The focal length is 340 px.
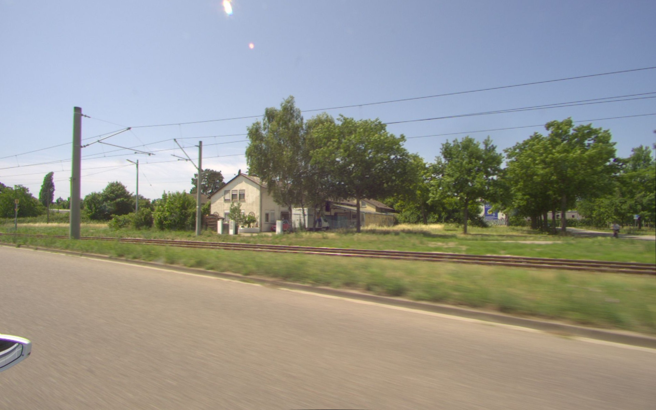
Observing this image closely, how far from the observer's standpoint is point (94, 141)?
62.9 ft

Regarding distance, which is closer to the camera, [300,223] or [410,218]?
[300,223]

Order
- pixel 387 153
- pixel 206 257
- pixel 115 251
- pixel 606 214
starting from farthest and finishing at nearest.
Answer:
pixel 606 214, pixel 387 153, pixel 115 251, pixel 206 257

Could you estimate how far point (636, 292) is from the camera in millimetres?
5843

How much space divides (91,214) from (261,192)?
58175mm

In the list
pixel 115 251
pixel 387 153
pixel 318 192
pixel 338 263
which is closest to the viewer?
pixel 338 263

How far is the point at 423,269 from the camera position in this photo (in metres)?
7.55

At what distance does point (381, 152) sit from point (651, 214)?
4999cm

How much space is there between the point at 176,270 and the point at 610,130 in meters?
42.7

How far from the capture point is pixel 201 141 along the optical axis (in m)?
26.3

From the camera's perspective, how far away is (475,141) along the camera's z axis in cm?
3485

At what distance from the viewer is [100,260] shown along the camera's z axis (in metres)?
10.4

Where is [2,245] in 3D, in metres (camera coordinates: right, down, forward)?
(-14.64, 1.48, 15.08)

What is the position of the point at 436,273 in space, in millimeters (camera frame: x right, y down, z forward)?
(2362, 1303, 7326)

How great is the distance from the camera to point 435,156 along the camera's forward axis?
122ft

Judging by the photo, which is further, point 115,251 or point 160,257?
point 115,251

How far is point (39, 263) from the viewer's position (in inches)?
389

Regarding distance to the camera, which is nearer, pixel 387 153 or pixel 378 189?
pixel 387 153

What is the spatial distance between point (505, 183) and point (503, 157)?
260 centimetres

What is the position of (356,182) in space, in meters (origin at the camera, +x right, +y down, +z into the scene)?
(2.51, -2.46, 30.36)

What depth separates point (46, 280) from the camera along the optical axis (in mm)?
7465

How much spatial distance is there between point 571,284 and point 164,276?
8823 mm

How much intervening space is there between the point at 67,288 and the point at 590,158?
1468 inches
